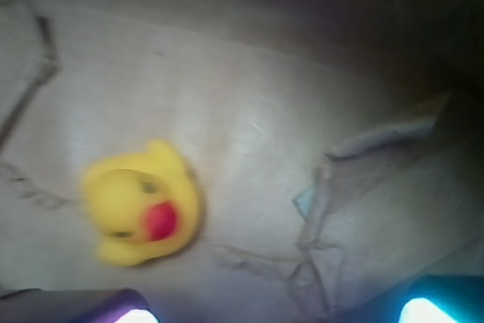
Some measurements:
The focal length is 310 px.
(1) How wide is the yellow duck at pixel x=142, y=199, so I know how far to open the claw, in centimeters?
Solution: roughly 3 cm
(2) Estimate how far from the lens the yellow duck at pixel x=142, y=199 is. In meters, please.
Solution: 0.07 m, roughly.
